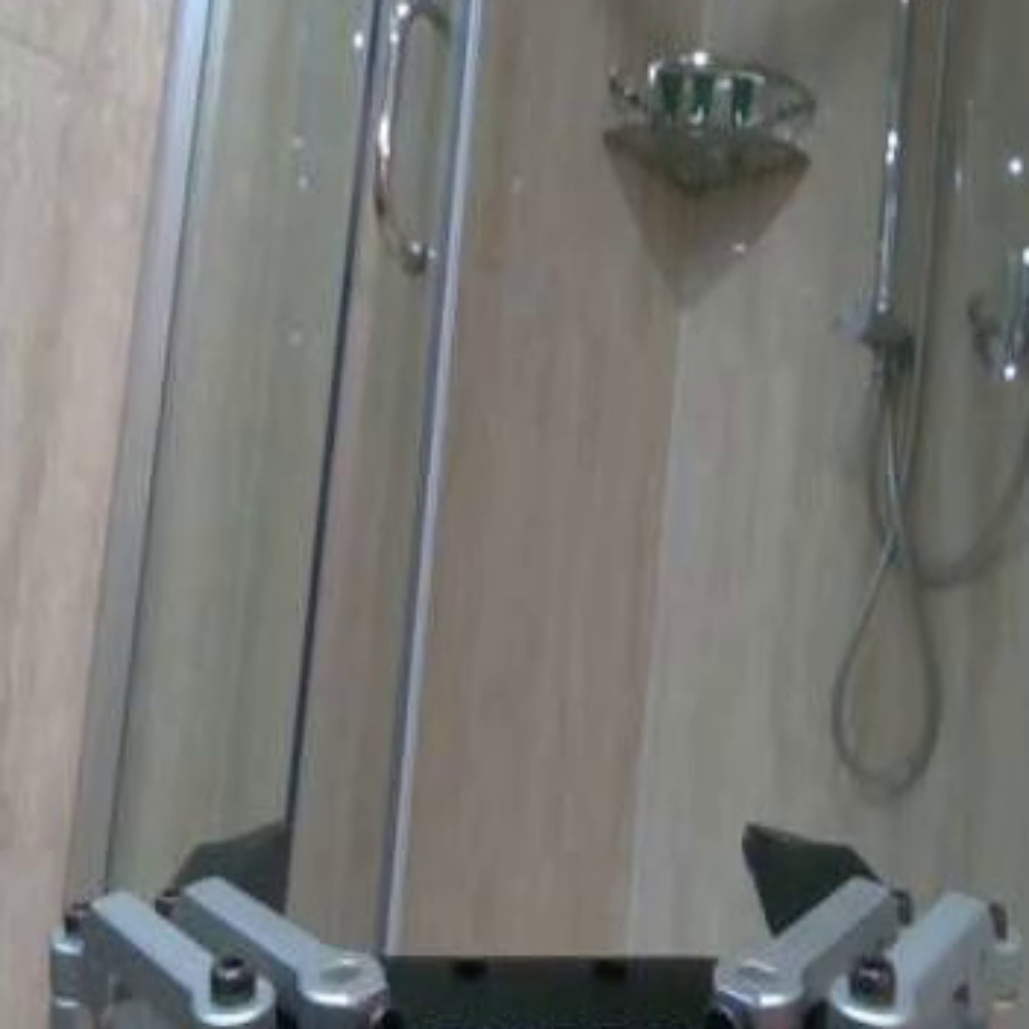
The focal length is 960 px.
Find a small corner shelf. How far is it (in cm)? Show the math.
Location: (707, 115)
Edge pixels: (617, 123), (807, 123)
Size in pixels = 807 - 617 = 190 px
Real size ≈ 27.5 cm
Distance = focal length · real size / size in pixels = 960 · 27.5 / 190 = 138.9 cm
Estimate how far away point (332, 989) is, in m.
0.134
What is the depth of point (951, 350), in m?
1.192
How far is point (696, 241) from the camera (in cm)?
152.8
